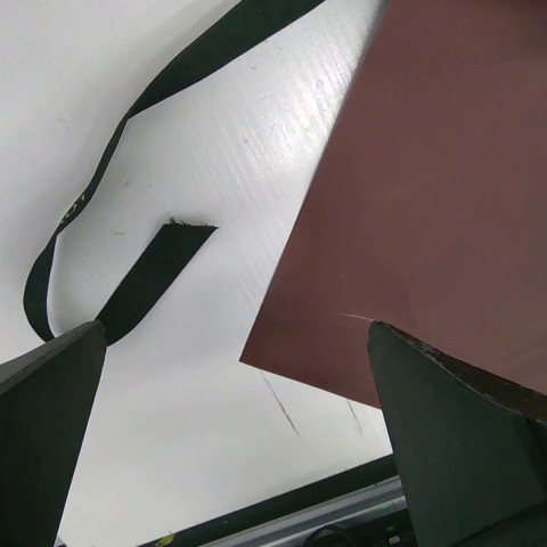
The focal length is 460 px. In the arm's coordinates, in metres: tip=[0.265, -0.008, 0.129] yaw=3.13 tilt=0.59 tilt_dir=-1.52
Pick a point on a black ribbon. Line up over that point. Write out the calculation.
Black ribbon: at (251, 22)
Going straight down, the gripper lands at: (228, 241)
Offset right in the image ≈ 0.012 m
Offset up in the image ≈ 0.111 m
Image right, in the arm's axes = (cos(yaw), sin(yaw)) = (cos(3.13), sin(3.13)) = (-1.000, 0.012)
Image up, in the arm's axes = (-sin(yaw), cos(yaw)) = (-0.012, -1.000)
Move = offset right × image right + offset up × image up = 0.012 × (-1.000, 0.012) + 0.111 × (-0.012, -1.000) = (-0.013, -0.111) m
Goal = tip + move = (0.265, -0.008) + (-0.013, -0.111) = (0.252, -0.119) m
Distance to move = √((-0.013)² + (-0.111)²) = 0.112 m
Lined up before the move (within 0.02 m)? 0.112 ≥ 0.02, so no
